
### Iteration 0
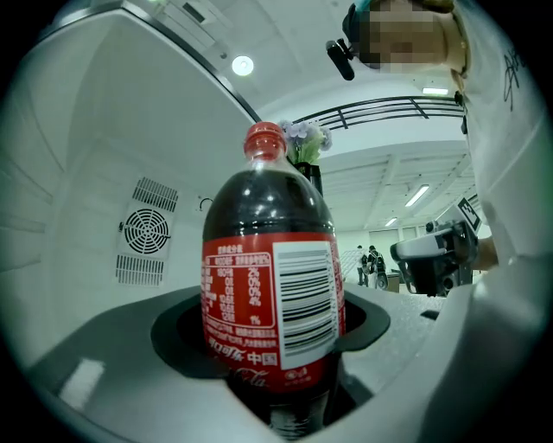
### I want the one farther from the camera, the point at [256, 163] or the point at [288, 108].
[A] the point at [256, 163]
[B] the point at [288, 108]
B

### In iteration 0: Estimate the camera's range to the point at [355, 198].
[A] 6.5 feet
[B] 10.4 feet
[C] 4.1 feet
B


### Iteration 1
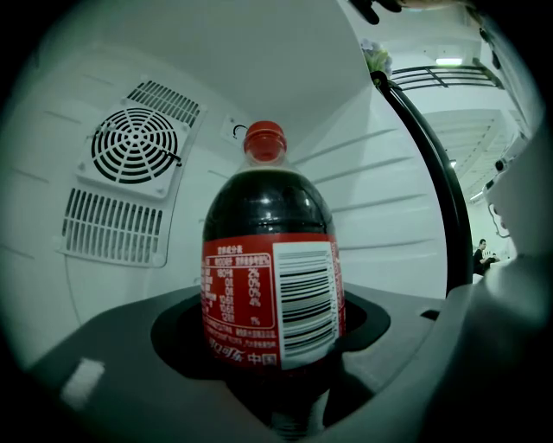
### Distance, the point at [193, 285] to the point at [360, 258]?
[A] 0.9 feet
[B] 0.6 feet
B

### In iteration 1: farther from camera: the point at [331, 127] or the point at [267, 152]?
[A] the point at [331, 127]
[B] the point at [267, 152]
A

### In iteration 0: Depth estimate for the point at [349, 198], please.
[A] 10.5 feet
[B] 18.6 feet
A

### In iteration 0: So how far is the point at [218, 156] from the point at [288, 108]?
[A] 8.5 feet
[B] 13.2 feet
B

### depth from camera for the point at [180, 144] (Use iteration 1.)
0.4 feet

